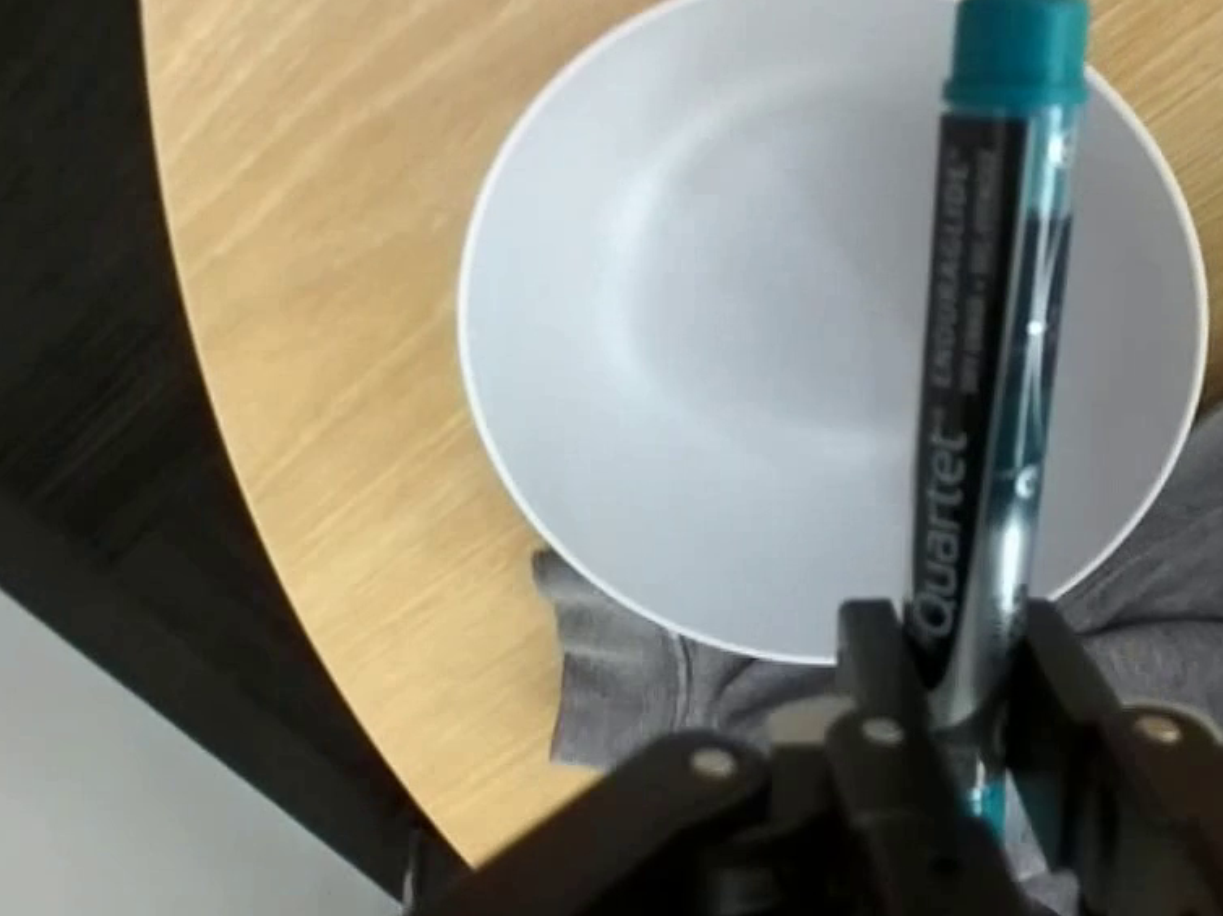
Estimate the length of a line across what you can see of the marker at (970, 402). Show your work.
Physical size: about 1.5 cm
Edge pixels: (921, 397), (1048, 411)
Size in the image = sqrt((1048 - 921)^2 + (411 - 397)^2) = 128 px
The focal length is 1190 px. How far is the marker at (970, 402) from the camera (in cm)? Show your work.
Depth = focal length * physical size / size in the image = 1190 * 1.5 / 128 = 13.9 cm
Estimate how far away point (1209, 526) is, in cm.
34.9
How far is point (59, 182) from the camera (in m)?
1.091
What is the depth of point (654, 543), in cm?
32.4
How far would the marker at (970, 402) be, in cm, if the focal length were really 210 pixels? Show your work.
Depth = focal length * physical size / size in the image = 210 * 1.5 / 128 = 2.5 cm
